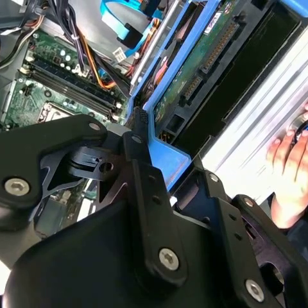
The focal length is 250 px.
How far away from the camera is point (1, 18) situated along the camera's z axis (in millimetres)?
246

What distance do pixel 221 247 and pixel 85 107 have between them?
1.186 ft

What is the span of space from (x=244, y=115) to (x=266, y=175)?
0.14 m

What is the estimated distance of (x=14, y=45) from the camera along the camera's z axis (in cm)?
35.9

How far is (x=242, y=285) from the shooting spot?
0.07 metres

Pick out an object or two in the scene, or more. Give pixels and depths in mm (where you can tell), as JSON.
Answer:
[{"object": "blue rail", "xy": [163, 157]}, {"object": "slatted metal table", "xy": [272, 103], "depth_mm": 434}]

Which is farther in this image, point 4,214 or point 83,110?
point 83,110

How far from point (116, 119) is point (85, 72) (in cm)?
8.4

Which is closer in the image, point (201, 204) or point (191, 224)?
point (191, 224)

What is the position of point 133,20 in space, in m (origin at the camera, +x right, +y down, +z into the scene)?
(-0.030, -0.192, 0.362)

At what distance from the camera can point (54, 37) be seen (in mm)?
357

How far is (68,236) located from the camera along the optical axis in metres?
0.06

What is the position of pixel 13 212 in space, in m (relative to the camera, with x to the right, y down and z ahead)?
(-0.034, 0.014, 0.060)

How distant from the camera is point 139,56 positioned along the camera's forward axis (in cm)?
31.2

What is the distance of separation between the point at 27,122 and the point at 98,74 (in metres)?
0.17

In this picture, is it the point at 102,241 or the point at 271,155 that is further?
the point at 271,155

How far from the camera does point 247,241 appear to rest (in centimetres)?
8.6

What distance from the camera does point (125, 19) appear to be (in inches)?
14.19
